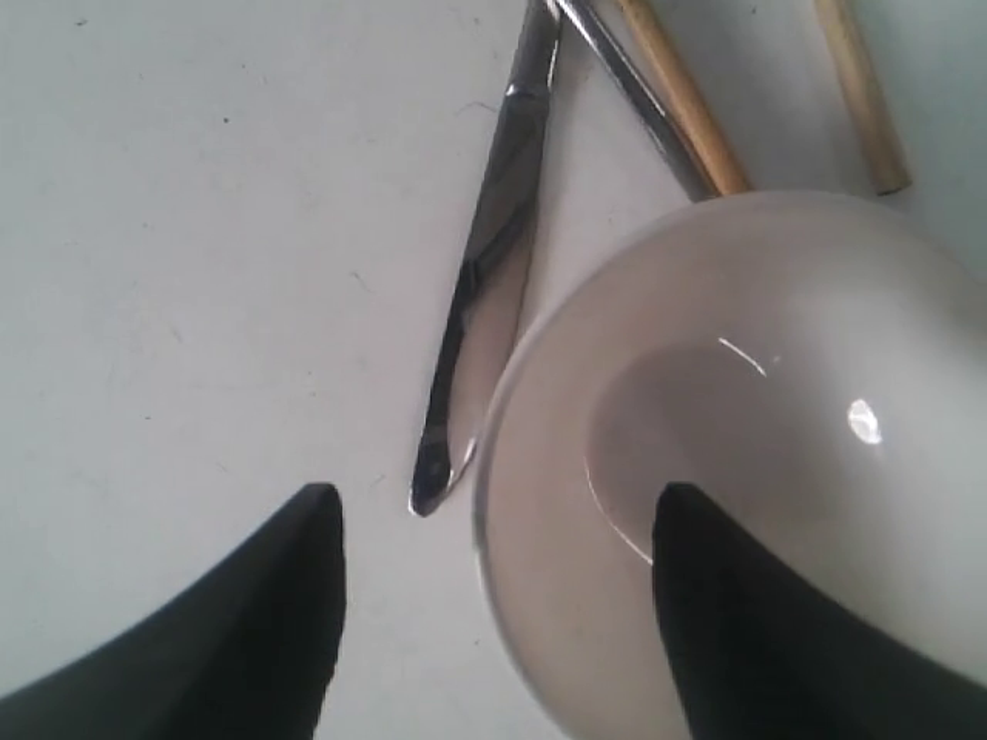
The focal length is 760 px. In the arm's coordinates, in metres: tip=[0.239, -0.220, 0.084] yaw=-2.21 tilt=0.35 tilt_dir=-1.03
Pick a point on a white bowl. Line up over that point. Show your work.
White bowl: at (756, 401)
Where the gripper would land: (459, 456)
Gap right in the picture ~ 0.071 m
Gap up in the picture ~ 0.014 m
Picture right, in the arm's axes = (cos(yaw), sin(yaw)) = (cos(-2.21), sin(-2.21)) = (-0.597, -0.803)
Picture up, in the arm's axes = (-sin(yaw), cos(yaw)) = (0.803, -0.597)
Move = gap right * picture right + gap up * picture up = 0.071 * (-0.597, -0.803) + 0.014 * (0.803, -0.597) = (-0.031, -0.065) m
Goal = tip + move = (0.239, -0.220) + (-0.031, -0.065) = (0.208, -0.285) m
Length of the move = sqrt((-0.031)**2 + (-0.065)**2) = 0.072 m
Lined up to begin with (within 0.02 m)? 0.072 >= 0.02, so no
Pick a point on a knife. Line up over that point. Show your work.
Knife: at (486, 278)
Where the gripper would land: (459, 456)
Gap right in the picture ~ 0.006 m
Gap up in the picture ~ 0.043 m
Picture right, in the arm's axes = (cos(yaw), sin(yaw)) = (cos(-2.21), sin(-2.21)) = (-0.597, -0.803)
Picture up, in the arm's axes = (-sin(yaw), cos(yaw)) = (0.803, -0.597)
Move = gap right * picture right + gap up * picture up = 0.006 * (-0.597, -0.803) + 0.043 * (0.803, -0.597) = (0.031, -0.030) m
Goal = tip + move = (0.239, -0.220) + (0.031, -0.030) = (0.270, -0.250) m
Length of the move = sqrt(0.031**2 + (-0.030)**2) = 0.043 m
Lined up to begin with (within 0.02 m)? 0.043 >= 0.02, so no
